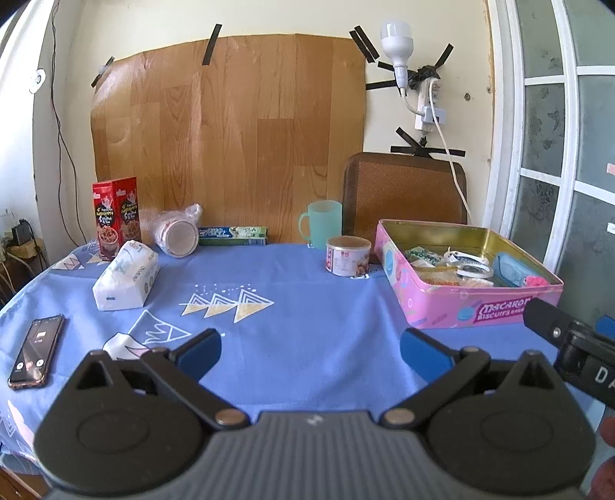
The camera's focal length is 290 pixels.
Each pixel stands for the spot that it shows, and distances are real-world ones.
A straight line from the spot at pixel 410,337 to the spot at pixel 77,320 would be 18in long.
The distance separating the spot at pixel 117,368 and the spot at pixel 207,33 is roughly 31in.
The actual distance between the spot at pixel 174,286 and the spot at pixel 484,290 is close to 19in.
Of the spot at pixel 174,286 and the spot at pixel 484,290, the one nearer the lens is the spot at pixel 484,290.
